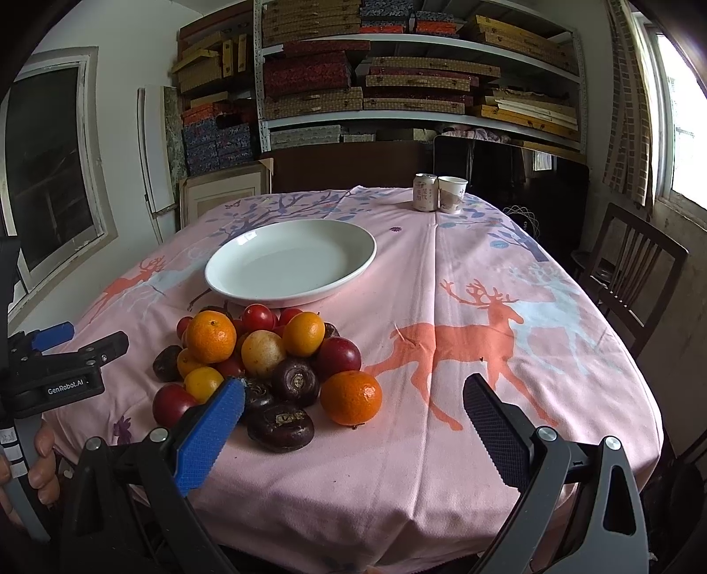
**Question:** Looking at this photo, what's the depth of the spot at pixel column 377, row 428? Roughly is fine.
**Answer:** 0.18 metres.

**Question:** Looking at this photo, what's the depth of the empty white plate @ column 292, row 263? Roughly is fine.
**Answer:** 0.42 metres.

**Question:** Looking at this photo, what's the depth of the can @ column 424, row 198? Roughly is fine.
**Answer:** 0.62 metres.

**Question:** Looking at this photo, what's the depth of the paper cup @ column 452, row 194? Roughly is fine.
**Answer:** 0.59 metres.

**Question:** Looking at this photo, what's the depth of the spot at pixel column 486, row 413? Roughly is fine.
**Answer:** 0.09 metres.

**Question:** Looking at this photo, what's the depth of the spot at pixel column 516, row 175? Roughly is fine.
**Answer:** 1.13 metres.

